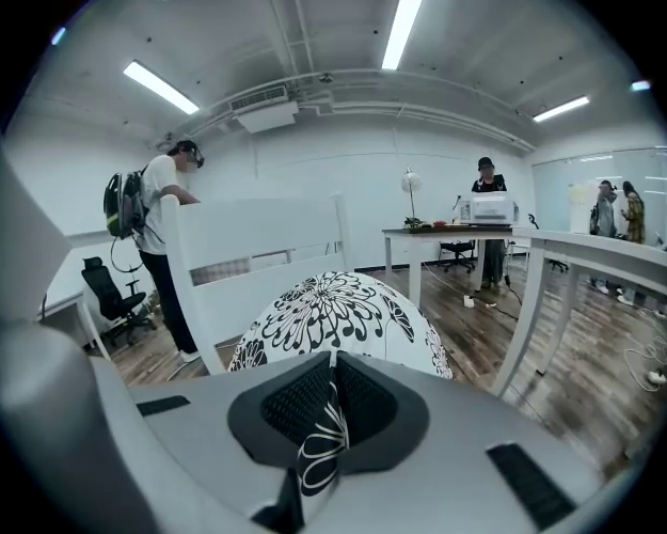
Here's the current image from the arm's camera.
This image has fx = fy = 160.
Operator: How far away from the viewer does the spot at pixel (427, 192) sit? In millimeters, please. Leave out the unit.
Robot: 2578
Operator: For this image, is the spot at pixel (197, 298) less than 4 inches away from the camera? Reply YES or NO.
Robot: NO
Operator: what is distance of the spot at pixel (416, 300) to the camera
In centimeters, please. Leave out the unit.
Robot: 84.9
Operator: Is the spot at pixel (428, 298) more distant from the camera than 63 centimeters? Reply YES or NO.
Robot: YES
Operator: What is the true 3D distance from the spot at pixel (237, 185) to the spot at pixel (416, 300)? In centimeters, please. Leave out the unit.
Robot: 336.4
